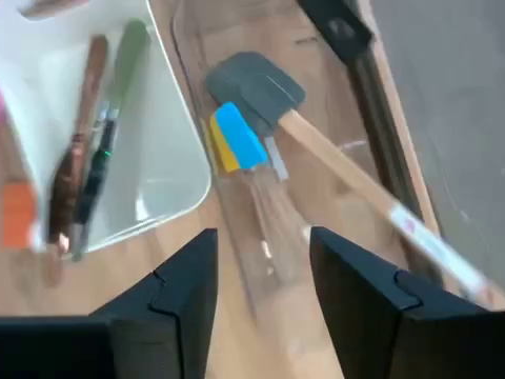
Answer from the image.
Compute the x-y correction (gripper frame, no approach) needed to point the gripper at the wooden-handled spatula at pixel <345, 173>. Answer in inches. 2.8 in to the right; 1.0 in down
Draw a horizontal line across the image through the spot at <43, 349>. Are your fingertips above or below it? above
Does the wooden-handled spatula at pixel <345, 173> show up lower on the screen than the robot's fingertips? no
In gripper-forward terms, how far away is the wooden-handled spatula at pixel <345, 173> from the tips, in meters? 0.152 m
